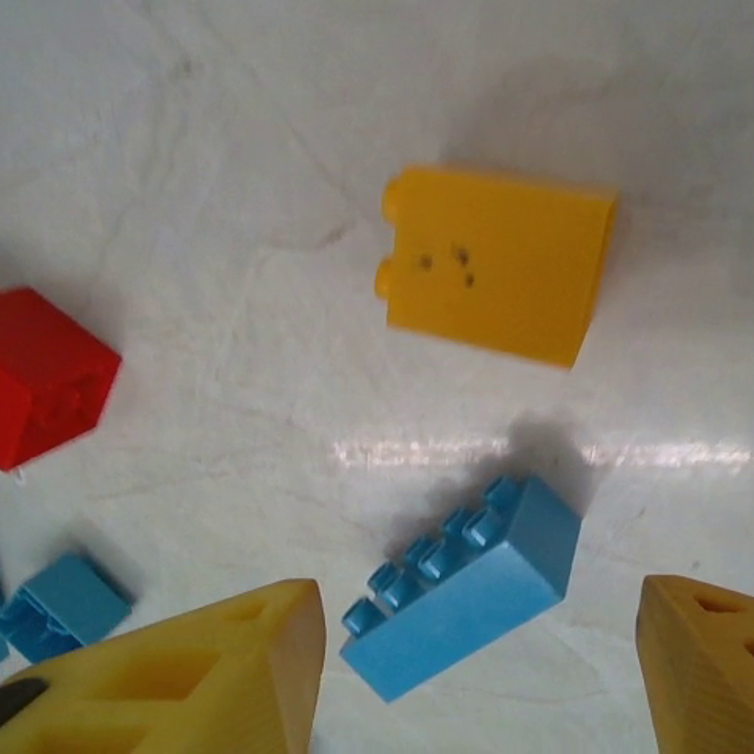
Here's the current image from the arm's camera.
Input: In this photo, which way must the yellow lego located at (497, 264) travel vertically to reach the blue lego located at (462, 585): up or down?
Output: Down
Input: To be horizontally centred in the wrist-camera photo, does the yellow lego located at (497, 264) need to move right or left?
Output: Left
